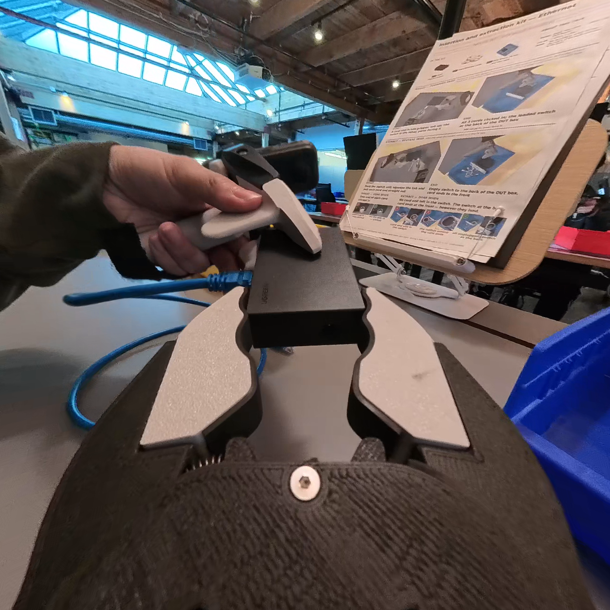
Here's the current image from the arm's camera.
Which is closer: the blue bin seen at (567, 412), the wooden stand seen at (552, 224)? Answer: the blue bin
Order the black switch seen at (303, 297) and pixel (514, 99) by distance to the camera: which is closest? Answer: the black switch seen at (303, 297)
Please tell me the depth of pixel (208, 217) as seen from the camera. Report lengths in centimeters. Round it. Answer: approx. 19 cm
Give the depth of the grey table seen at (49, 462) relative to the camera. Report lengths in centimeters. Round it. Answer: approx. 16 cm
